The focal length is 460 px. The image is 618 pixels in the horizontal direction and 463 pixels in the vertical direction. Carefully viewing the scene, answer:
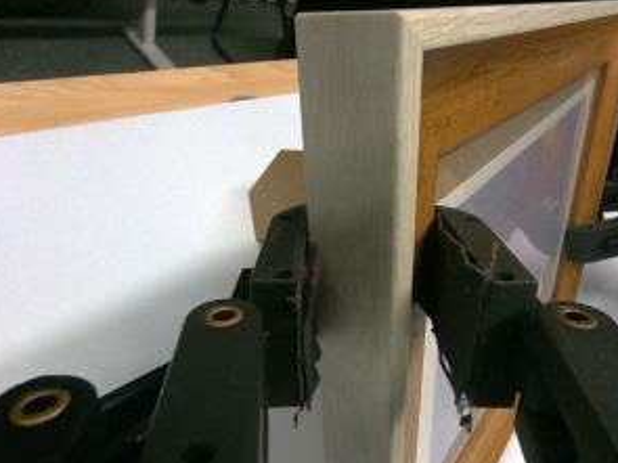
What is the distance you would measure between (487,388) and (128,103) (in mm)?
392

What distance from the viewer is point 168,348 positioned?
223mm

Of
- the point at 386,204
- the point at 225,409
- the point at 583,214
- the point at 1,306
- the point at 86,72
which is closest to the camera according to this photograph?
the point at 225,409

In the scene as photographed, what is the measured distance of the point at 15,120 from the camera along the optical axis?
339 mm

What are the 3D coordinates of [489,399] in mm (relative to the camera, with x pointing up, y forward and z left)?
(-30, 79, -32)

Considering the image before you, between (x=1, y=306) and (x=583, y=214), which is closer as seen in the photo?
(x=1, y=306)

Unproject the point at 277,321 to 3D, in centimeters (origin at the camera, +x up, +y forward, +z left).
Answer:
(-1.6, 7.9, 0.5)

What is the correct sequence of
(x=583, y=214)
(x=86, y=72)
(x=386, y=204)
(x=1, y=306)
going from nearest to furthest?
(x=386, y=204) < (x=1, y=306) < (x=583, y=214) < (x=86, y=72)

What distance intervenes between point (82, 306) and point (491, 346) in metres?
0.208

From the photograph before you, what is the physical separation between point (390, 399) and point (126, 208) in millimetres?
233

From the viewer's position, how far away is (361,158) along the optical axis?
0.080 metres

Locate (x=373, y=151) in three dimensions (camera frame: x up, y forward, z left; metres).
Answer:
(0.014, 0.078, -0.011)

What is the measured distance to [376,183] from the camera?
0.080 m

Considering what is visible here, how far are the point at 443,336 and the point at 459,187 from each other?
50mm

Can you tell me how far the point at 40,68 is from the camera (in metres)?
1.444

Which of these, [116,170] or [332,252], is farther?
[116,170]

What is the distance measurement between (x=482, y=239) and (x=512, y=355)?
0.023 metres

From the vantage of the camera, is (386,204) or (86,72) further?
(86,72)

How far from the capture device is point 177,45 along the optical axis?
1.778 meters

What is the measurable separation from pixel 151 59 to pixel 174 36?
27.0 cm

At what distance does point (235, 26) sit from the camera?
208.5 cm

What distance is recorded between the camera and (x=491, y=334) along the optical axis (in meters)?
0.075

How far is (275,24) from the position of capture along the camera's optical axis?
2246mm
